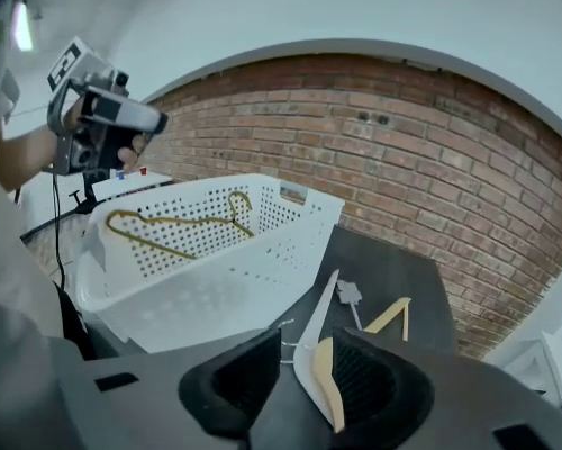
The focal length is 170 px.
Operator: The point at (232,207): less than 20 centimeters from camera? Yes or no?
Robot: no
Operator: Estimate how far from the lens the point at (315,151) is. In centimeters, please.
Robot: 67.0 centimeters
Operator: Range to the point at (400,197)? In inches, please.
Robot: 21.1 inches
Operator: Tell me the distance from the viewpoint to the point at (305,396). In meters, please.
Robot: 0.175 meters
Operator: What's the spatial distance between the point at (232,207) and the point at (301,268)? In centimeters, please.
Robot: 23.8 centimeters
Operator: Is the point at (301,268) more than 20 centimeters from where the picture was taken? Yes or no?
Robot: yes
